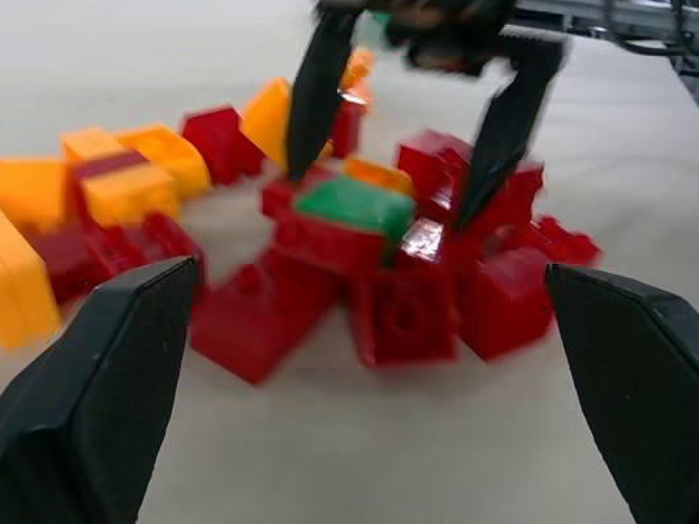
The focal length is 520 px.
1. Guess how far the point at (503, 168) is from the lens. Spell it out.
Eighteen centimetres.
2. Where along the depth axis is the point at (615, 379), counting from the camera? Spell it out.
Eight centimetres.
3. Find the distance between the point at (427, 317) and the camera. Spell it out.
Seventeen centimetres.
4. What's the depth of the point at (309, 390) in this frame? Spell it out.
Seventeen centimetres.
5. Which is nearest the camera out of the point at (163, 181) and the point at (393, 304)?
The point at (393, 304).
6. Give me the depth of the point at (229, 371). Spell it out.
Seventeen centimetres.
